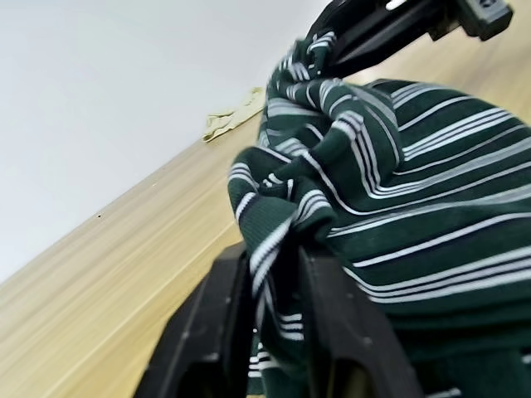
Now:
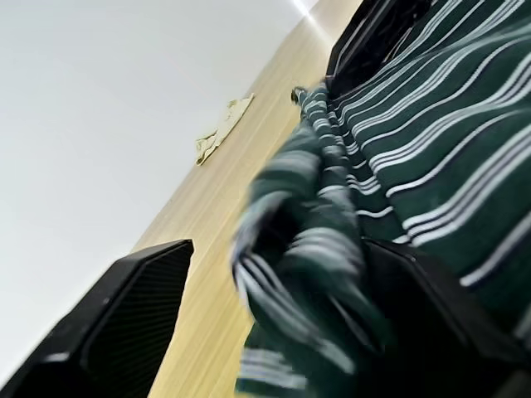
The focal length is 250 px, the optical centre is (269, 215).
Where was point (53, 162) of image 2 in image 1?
[65, 110]
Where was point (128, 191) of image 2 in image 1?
[133, 164]
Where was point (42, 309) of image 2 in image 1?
[2, 261]
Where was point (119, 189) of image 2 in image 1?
[125, 159]
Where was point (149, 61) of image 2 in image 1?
[198, 41]
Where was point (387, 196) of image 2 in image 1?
moved
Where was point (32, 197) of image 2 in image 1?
[30, 140]
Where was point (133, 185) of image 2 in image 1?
[140, 159]
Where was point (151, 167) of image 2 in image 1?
[165, 146]
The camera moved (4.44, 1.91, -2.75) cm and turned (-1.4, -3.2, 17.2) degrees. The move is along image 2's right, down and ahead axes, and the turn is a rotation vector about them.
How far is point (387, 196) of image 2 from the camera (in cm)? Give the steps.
Same point in image 1: it moved, so can't triangulate
Estimated depth: about 11.1 cm
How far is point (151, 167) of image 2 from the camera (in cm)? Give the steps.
Same point in image 1: (165, 146)
Lens distortion: small
Without the rotation = (165, 146) rotated by (1.4, 3.2, -17.2) degrees = (164, 172)
Disparity in x = 164 - 151 = 13 px
Pixels from centre = 164 - 269 = -105 px
Depth = (focal length * move right - pixels from centre * move ahead) / disparity = (250 * 4.44 - (-105) * (-2.75)) / 13 = (1110 - 288.75) / 13 = 821.25 / 13 = 63.2 cm
